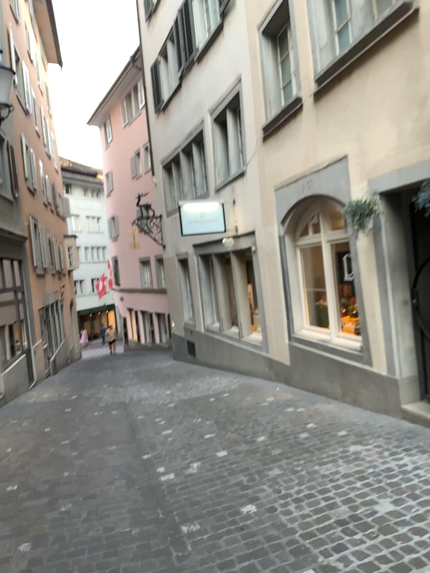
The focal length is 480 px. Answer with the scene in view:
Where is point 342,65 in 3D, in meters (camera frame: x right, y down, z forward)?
(1.21, -2.10, 4.61)

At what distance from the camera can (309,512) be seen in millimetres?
3008

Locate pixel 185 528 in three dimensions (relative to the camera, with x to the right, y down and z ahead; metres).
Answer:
(-0.19, 1.56, 3.08)

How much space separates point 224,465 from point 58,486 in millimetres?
1391

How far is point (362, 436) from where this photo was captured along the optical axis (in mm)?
4184

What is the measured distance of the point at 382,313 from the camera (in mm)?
4582

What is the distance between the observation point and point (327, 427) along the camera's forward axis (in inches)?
181

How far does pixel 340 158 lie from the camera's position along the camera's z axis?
4848 millimetres

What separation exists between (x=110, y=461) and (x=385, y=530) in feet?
8.76

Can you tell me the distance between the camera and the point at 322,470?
3.61 meters

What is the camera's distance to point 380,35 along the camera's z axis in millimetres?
4133

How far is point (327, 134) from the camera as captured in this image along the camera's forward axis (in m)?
4.93

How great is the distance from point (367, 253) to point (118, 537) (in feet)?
10.7

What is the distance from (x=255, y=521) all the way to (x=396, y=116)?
3351 mm

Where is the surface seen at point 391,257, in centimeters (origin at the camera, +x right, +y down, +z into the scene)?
(166, -26, 454)

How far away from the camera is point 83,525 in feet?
10.7
